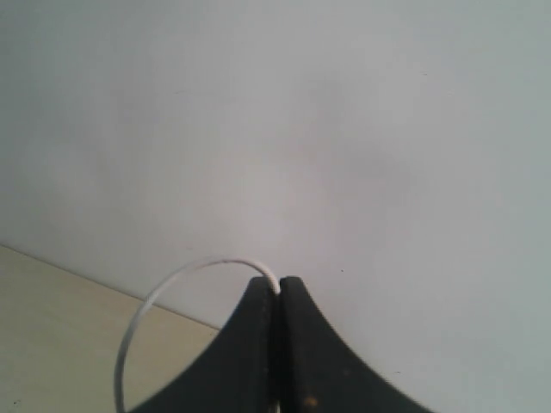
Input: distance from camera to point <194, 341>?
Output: 640 mm.
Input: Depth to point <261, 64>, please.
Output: 499 mm.
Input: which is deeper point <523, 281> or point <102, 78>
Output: Point <102, 78>.
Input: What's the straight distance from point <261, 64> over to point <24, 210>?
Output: 547 mm.
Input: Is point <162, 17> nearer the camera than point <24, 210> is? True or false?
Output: True.
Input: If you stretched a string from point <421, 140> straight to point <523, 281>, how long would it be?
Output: 182 mm.
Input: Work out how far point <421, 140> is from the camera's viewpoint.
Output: 449 mm.
